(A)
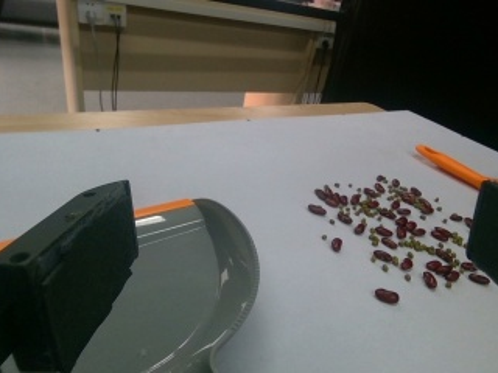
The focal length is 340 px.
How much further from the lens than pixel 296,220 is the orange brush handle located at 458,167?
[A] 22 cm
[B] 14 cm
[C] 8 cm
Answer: B
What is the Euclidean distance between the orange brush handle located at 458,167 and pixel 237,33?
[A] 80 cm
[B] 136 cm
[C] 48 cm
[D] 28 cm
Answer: B
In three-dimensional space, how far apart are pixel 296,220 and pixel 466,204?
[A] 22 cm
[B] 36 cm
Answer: A
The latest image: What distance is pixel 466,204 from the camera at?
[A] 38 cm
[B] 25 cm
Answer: A
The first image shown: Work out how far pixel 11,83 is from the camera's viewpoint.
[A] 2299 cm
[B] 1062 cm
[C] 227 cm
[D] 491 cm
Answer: C
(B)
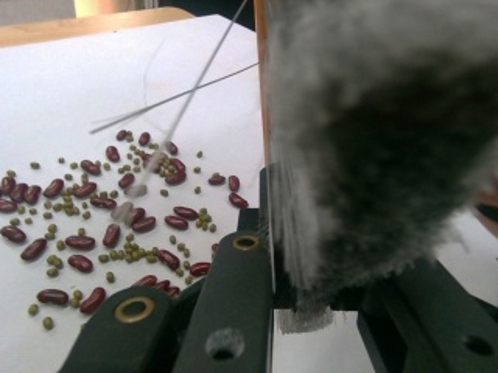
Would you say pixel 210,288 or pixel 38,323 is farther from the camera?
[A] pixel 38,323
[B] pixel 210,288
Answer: A
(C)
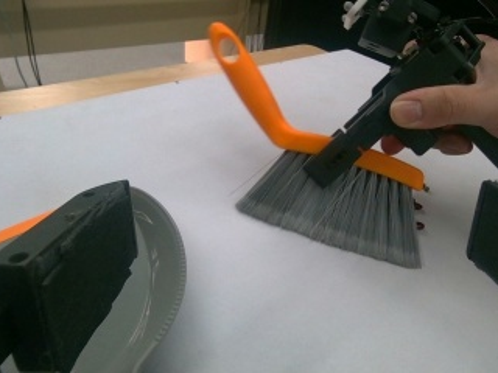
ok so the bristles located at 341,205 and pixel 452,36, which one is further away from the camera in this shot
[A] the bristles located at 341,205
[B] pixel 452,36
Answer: A
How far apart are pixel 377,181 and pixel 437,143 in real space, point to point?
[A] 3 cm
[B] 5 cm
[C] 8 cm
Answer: B
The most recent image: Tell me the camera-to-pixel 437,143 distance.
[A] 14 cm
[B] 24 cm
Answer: B
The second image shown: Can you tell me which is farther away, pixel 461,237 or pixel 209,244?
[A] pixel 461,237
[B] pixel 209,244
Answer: A
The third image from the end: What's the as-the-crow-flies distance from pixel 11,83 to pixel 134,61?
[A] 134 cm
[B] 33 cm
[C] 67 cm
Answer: A
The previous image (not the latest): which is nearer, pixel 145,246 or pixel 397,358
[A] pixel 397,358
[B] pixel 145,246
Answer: A
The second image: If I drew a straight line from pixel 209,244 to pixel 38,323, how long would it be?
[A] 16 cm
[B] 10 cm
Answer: B
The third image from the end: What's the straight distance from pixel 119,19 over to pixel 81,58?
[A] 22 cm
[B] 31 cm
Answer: A
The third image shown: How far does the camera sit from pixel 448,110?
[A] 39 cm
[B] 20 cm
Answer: B
